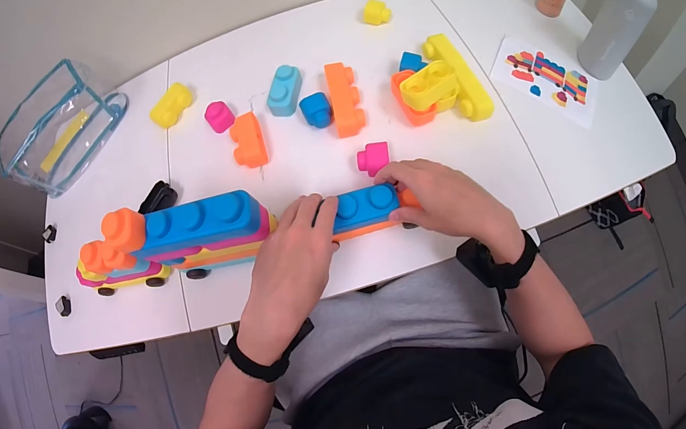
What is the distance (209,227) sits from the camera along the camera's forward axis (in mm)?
330

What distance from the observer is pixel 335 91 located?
50.6cm

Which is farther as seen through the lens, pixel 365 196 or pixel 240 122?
pixel 240 122

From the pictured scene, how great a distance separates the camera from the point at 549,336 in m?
0.331

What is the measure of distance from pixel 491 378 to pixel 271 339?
11.74 inches

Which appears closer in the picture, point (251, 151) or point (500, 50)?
point (251, 151)

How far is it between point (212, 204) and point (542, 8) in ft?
2.613

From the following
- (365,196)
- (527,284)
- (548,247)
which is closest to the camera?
(527,284)

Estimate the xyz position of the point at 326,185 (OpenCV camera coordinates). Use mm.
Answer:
(-25, -43, 500)

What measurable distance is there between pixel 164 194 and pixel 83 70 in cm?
30.1

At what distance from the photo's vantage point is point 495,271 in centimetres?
36.1

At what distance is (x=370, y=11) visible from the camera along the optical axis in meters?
0.574

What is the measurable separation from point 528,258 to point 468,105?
269 millimetres

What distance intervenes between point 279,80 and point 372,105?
162 millimetres

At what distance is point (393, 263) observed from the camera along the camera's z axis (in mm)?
460

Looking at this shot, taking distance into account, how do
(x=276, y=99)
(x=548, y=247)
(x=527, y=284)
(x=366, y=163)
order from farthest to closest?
1. (x=548, y=247)
2. (x=276, y=99)
3. (x=366, y=163)
4. (x=527, y=284)

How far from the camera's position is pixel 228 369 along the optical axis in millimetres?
327

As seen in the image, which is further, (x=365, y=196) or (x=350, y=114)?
(x=350, y=114)

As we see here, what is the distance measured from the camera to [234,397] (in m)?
0.322

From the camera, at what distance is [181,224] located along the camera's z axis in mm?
331

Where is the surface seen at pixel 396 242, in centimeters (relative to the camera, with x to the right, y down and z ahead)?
(7.4, 3.9, 46.5)

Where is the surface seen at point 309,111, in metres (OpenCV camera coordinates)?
(-0.050, -0.160, 0.506)

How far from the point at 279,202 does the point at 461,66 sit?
370 mm
